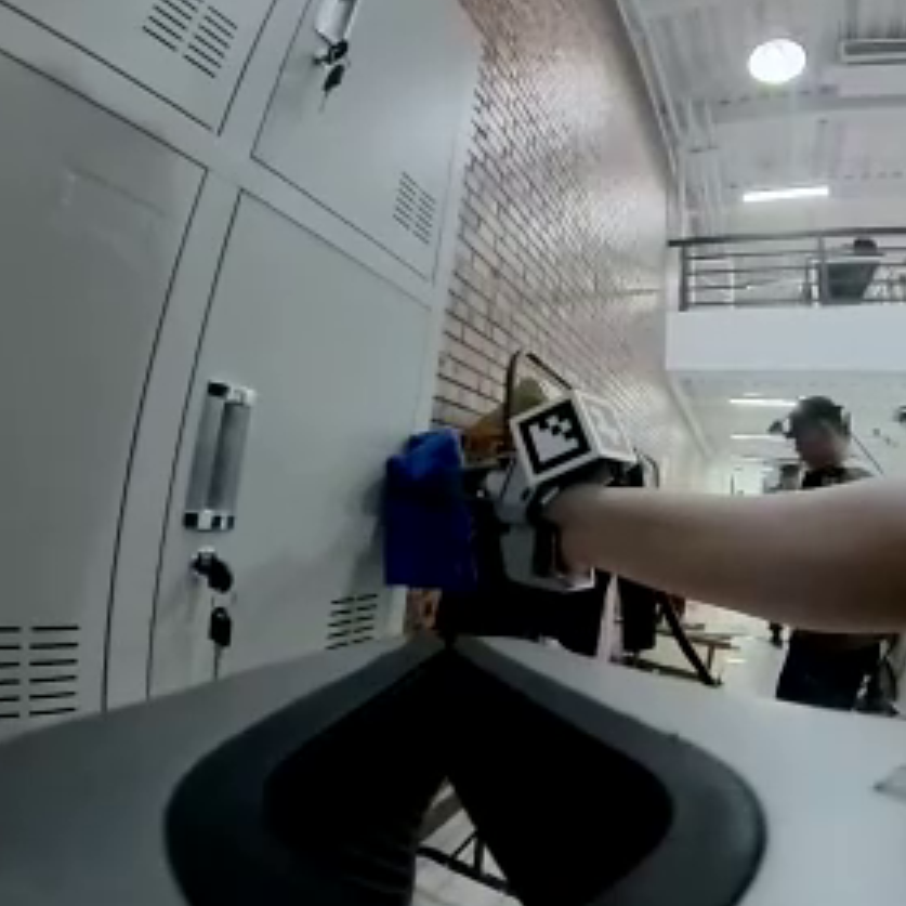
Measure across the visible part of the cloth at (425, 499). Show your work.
Real span ≈ 15.8 cm
Endpoints: (420, 433), (432, 589)
Span in pixels = √((432 - 420)² + (589 - 433)²) = 156 px
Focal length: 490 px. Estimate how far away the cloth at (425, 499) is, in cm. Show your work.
Distance from the camera = focal length · real span / span in pixels = 490 · 15.8 / 156 = 49.6 cm
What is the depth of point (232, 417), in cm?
34.1
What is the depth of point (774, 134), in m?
4.09
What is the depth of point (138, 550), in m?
0.28
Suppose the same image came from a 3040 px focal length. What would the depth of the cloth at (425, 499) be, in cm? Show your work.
Distance from the camera = focal length · real span / span in pixels = 3040 · 15.8 / 156 = 307.9 cm
